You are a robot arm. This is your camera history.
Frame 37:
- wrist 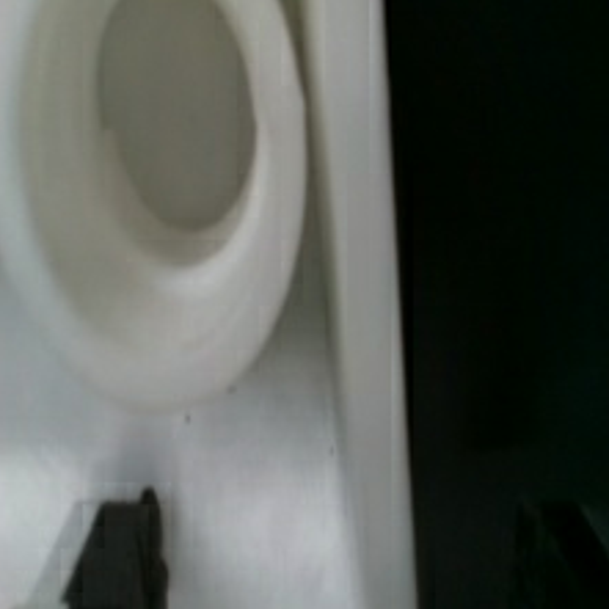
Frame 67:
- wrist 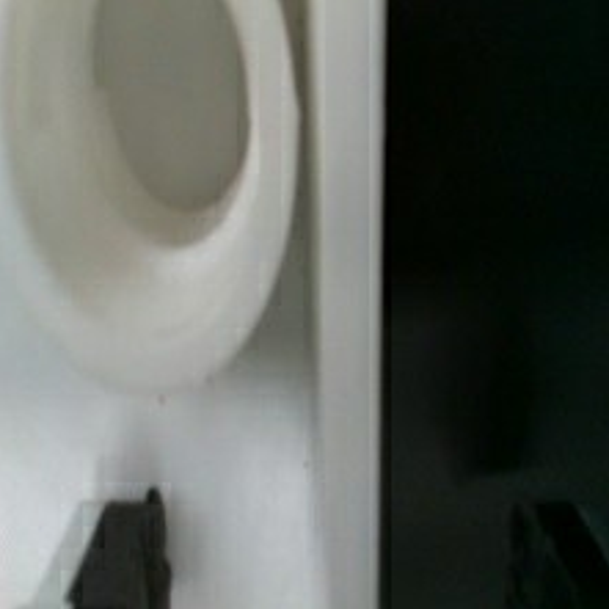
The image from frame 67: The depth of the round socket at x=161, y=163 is 7 centimetres.
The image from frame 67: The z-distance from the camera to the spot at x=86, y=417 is 8 centimetres.
